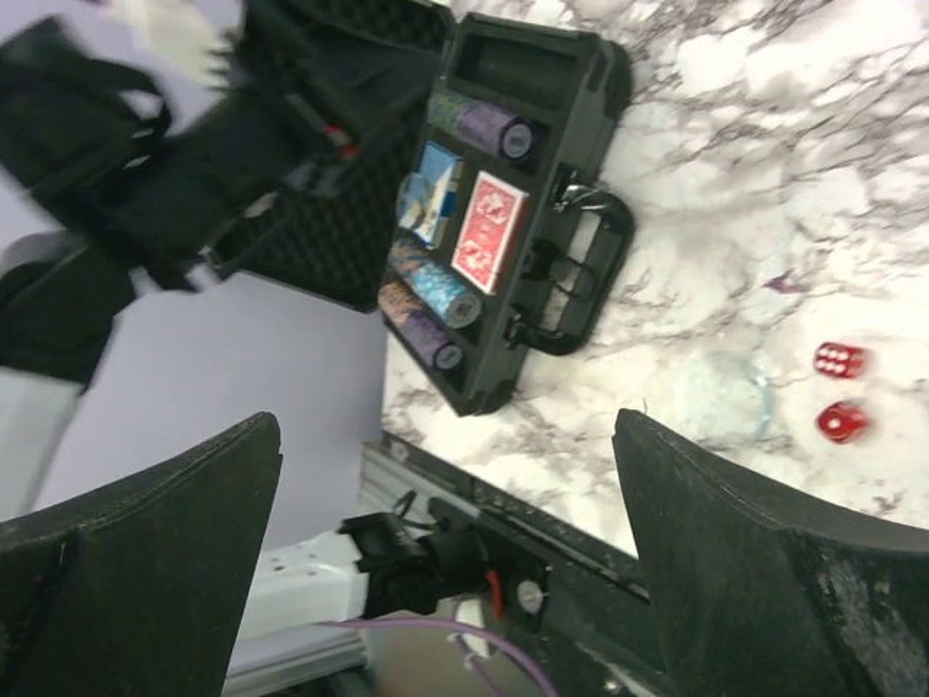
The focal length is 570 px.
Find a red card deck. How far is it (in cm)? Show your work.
Pixel: (495, 209)
Edge pixels: (470, 280), (504, 181)
Apparent size = √((504 − 470)² + (280 − 181)²) = 105 px
Physical size ≈ 9.0 cm
Depth = focal length × physical size ÷ apparent size = 570 × 9.0 ÷ 105 = 48.9 cm
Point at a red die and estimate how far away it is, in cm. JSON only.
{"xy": [836, 359], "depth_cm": 30.3}
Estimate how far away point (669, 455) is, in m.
0.109
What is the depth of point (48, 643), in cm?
6.8
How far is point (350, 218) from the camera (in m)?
0.655
